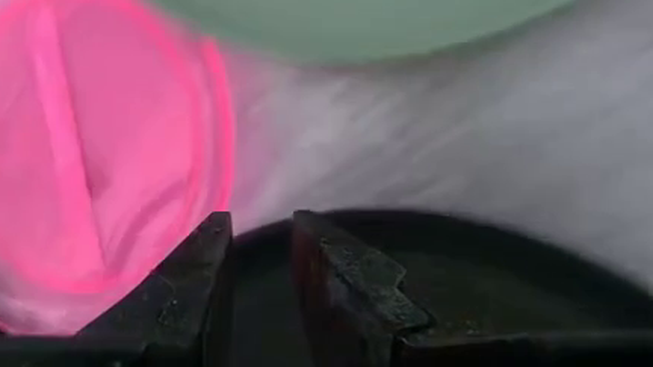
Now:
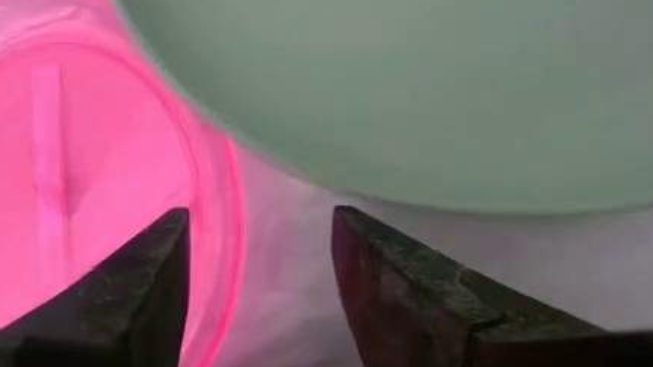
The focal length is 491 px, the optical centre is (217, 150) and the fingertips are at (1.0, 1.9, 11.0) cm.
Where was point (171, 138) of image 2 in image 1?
[164, 61]
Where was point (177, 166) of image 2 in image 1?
[173, 88]
